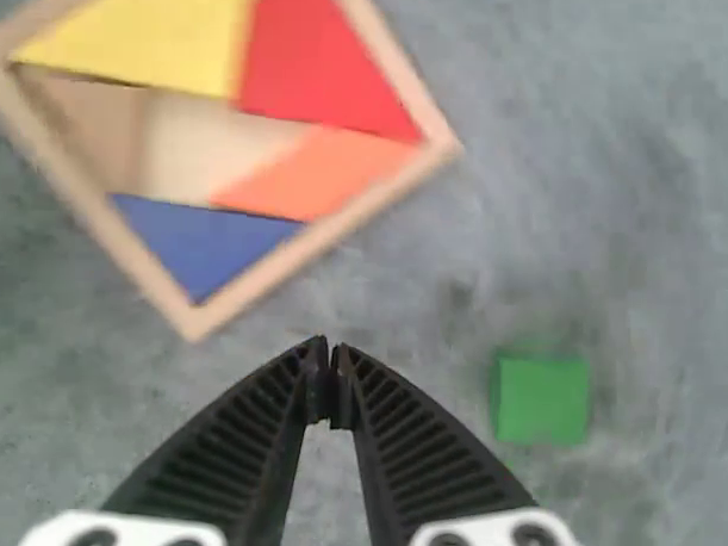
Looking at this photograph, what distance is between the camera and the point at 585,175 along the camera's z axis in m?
0.21

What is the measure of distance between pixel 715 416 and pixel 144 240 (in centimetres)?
24.9

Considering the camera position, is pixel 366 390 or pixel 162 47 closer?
pixel 366 390

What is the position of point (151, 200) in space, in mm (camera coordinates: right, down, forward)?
(-74, -25, 190)

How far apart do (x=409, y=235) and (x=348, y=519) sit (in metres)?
0.12

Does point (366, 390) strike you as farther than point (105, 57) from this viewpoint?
No

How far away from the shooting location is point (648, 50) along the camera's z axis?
0.689ft

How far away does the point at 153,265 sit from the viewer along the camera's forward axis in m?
0.20

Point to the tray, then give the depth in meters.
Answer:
(200, 318), 0.199 meters

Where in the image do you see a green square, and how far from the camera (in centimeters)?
(541,397), 21.4 centimeters

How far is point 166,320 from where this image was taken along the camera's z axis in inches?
7.87

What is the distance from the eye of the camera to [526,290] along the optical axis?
0.22 m

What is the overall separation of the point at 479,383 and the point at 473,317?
0.03 metres

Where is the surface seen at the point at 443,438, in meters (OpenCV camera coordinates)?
(0.014, 0.030, 0.096)

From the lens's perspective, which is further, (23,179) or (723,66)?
(723,66)

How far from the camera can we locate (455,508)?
0.08m

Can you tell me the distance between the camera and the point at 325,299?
20.7 cm

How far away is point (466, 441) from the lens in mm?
95

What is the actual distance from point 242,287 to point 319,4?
104 mm
